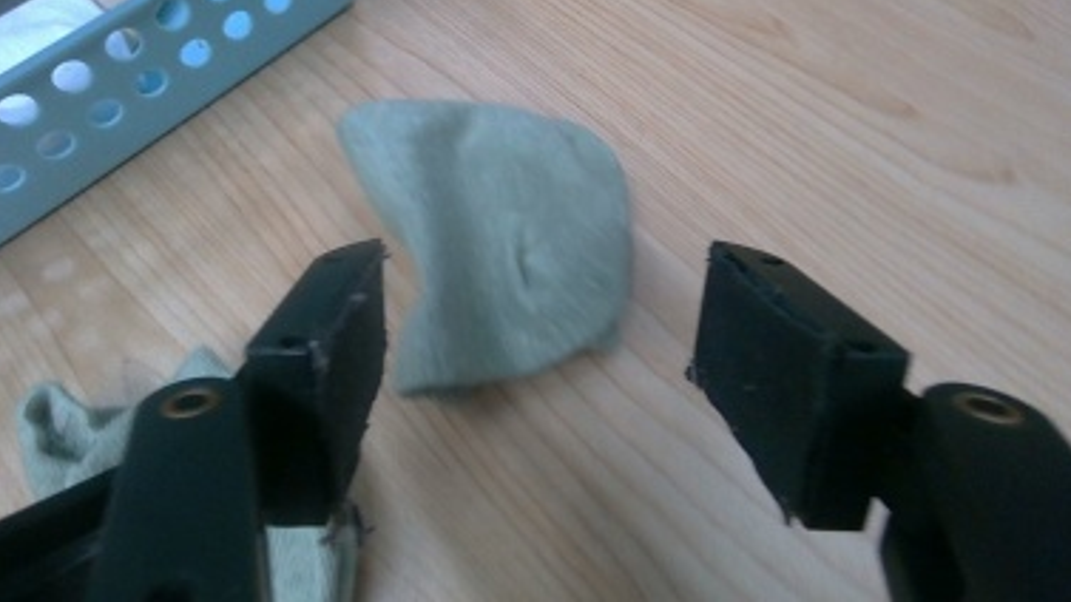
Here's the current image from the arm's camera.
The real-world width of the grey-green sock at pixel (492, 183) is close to 57 mm.
